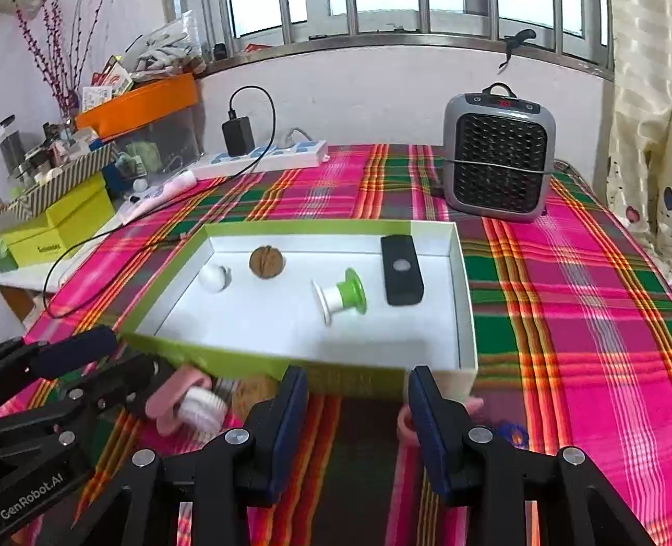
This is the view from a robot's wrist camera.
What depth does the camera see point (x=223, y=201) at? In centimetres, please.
43.5 cm.
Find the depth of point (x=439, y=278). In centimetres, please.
25.0 cm, roughly.
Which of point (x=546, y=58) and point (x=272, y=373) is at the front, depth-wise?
Looks like point (x=272, y=373).
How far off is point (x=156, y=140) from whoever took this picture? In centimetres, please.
That's 54.8 cm.
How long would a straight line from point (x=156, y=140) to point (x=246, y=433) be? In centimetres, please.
I'd say 66.6 cm.
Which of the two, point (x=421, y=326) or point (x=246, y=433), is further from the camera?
Probably point (x=421, y=326).
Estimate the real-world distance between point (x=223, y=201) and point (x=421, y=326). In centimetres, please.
It comes to 34.3 cm.
